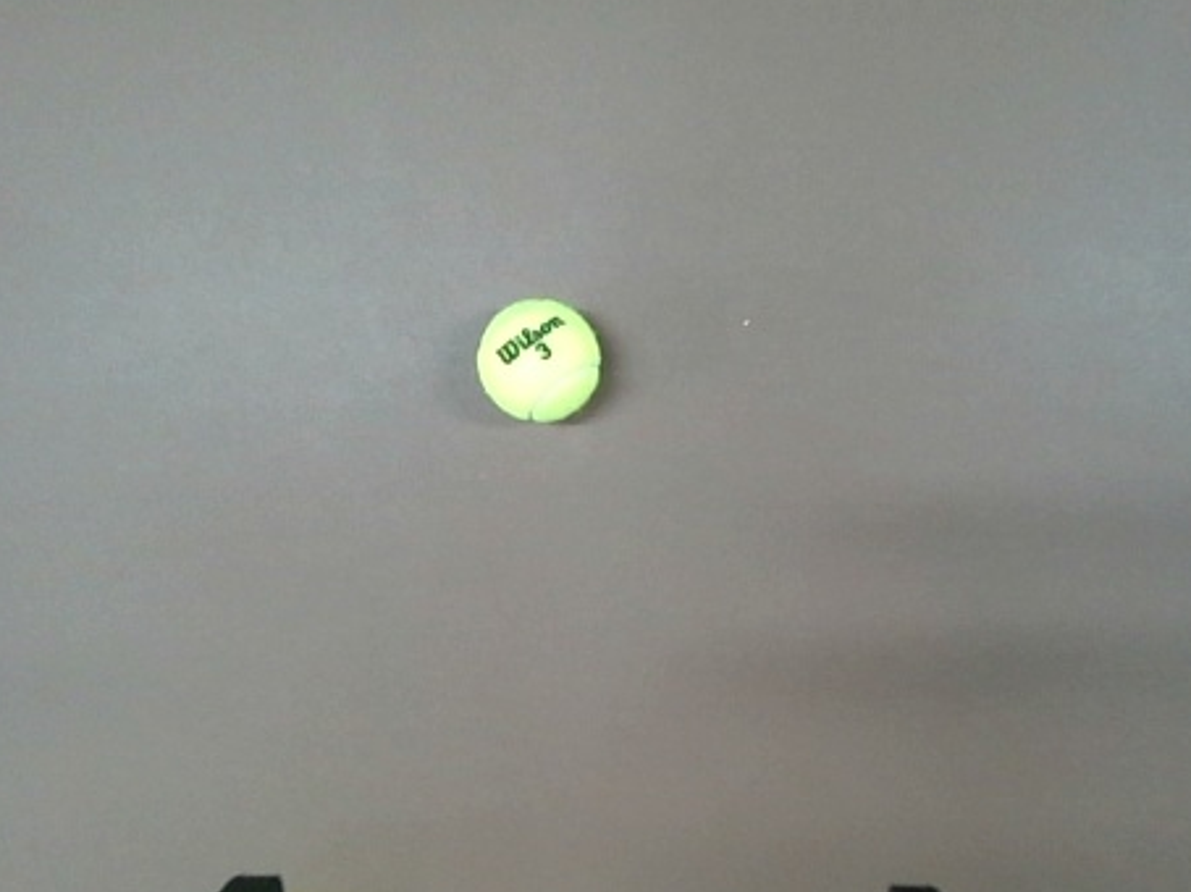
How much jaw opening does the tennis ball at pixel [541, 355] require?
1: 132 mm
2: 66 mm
2
